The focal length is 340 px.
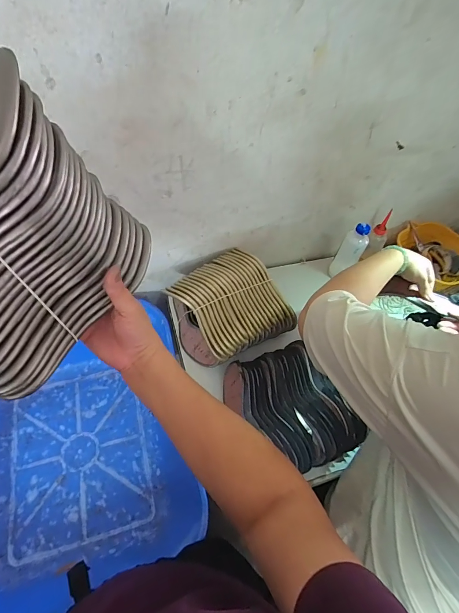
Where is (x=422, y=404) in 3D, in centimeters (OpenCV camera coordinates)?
(20.9, 10.6, 36.3)

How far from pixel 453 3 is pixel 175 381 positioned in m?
0.69

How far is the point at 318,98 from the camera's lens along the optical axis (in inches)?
23.39

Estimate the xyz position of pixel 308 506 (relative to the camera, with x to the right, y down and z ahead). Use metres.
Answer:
(0.079, 0.199, 0.335)

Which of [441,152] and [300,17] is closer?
[300,17]

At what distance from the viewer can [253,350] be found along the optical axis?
2.537 ft

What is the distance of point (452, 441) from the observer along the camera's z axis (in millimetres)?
350

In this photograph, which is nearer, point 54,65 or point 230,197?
point 54,65

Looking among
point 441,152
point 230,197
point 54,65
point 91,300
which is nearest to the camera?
point 91,300

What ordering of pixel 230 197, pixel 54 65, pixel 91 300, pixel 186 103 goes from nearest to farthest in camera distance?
pixel 91 300 < pixel 54 65 < pixel 186 103 < pixel 230 197

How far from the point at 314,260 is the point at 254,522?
781mm

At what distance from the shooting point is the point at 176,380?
0.38 m

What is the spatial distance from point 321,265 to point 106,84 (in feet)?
2.29

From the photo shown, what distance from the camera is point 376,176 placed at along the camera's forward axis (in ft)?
2.64

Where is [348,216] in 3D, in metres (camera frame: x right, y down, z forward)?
(0.311, -0.236, 0.880)

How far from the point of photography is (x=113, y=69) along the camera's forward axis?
1.560ft

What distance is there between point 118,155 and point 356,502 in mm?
728

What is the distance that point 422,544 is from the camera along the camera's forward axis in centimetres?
46.5

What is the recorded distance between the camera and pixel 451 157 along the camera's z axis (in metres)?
0.82

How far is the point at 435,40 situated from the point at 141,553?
1100 millimetres

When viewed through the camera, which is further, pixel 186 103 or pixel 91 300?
pixel 186 103

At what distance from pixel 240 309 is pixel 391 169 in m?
0.50

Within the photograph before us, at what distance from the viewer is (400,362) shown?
1.243ft
